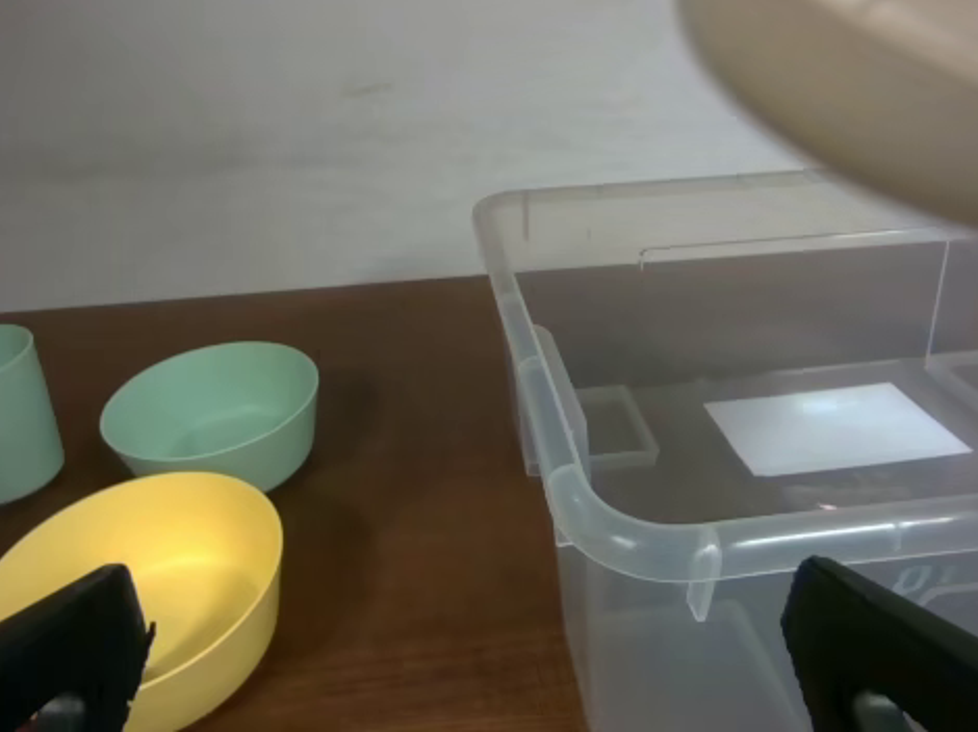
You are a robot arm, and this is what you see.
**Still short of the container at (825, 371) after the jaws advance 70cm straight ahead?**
no

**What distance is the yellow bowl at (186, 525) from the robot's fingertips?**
Something like 26.3cm.

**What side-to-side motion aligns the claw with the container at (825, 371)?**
It's 23.2cm right.

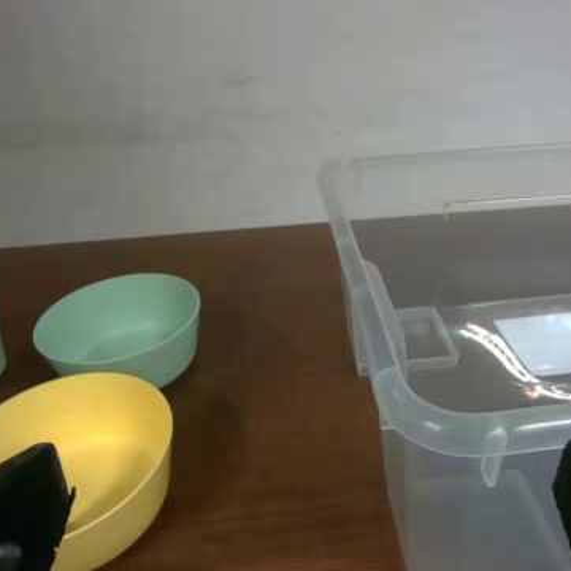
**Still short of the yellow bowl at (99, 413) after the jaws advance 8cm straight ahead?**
yes

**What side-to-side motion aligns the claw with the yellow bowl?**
It's 13.4cm left.

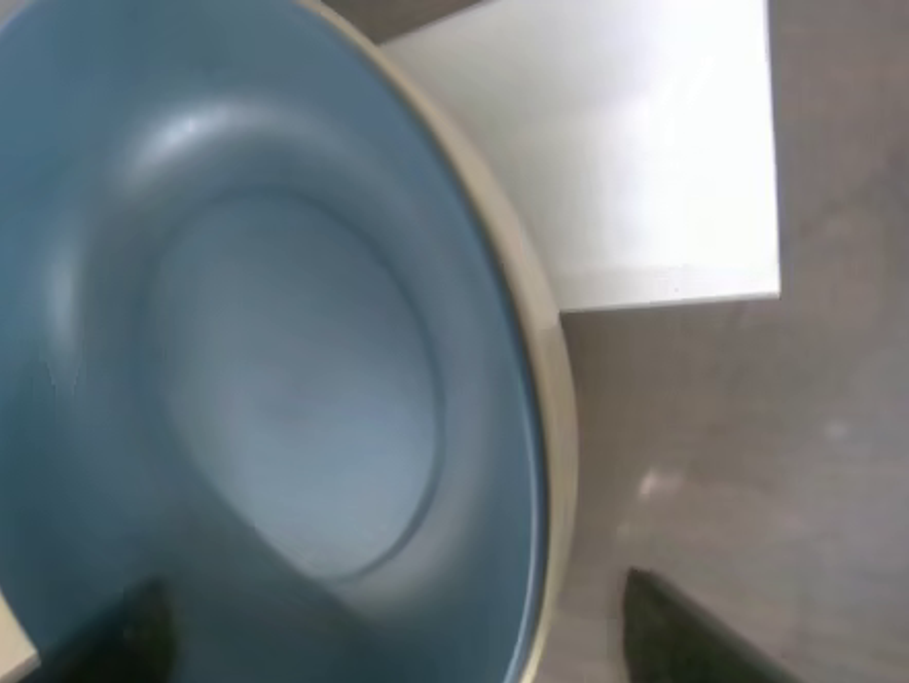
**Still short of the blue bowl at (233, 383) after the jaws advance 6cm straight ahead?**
yes

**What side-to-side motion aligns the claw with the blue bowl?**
It's 4.9cm left.

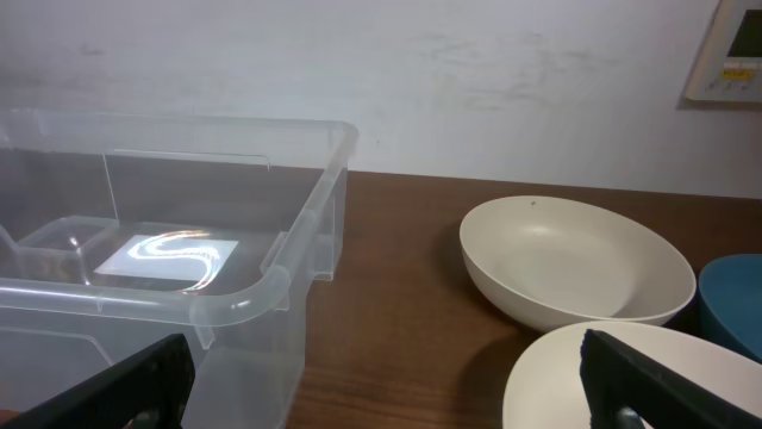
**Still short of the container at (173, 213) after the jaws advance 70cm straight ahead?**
no

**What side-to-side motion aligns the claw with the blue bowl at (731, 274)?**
It's 31.3cm right.

